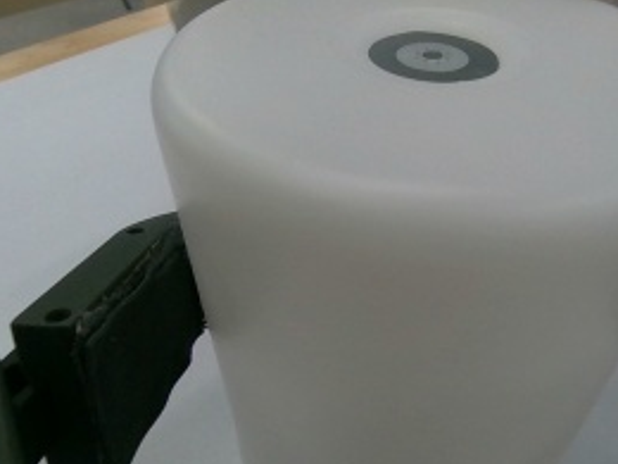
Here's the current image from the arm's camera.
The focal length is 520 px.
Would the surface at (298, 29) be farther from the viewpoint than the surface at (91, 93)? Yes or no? no
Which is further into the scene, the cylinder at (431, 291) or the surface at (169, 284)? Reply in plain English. I think the surface at (169, 284).
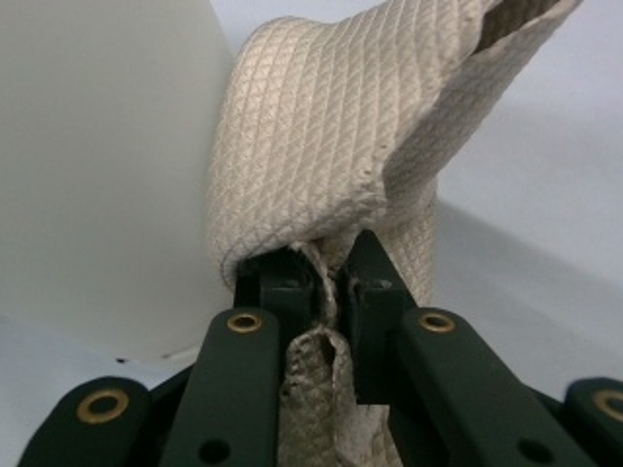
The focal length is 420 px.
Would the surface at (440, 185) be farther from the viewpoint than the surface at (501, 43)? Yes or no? yes
